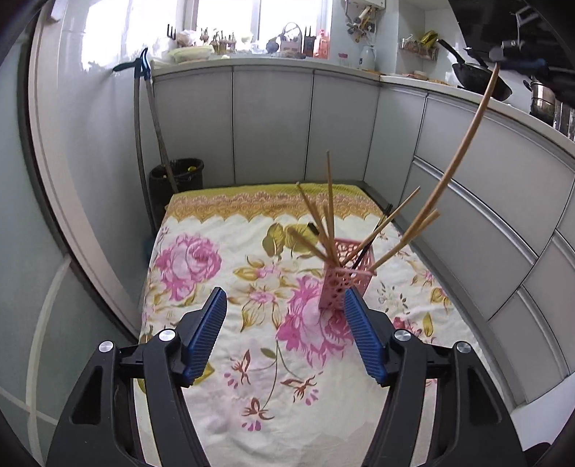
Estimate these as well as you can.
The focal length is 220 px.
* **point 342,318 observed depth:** 34.4 cm
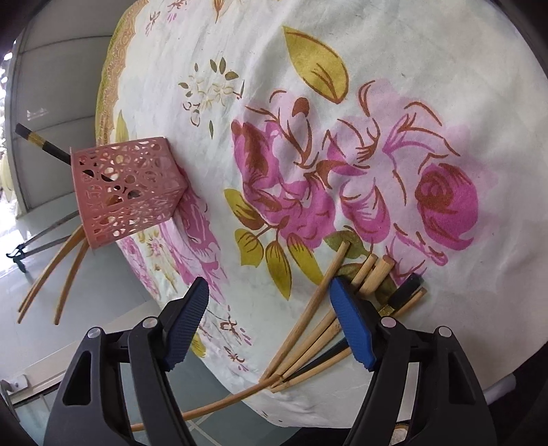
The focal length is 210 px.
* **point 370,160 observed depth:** 8.3 cm
